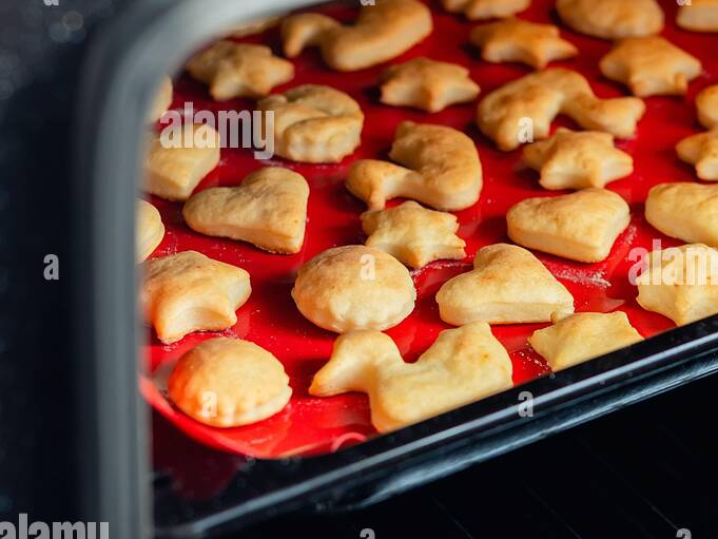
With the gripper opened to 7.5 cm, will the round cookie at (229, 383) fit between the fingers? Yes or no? yes
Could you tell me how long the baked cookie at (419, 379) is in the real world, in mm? It's about 64 mm long.
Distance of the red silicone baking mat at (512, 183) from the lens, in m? The red silicone baking mat at (512, 183) sits about 0.881 m away.
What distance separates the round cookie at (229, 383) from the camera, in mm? Around 739 mm.
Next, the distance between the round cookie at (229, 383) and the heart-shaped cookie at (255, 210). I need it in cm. The distance is about 10.3 cm.
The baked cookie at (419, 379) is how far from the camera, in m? Close to 0.755 m.
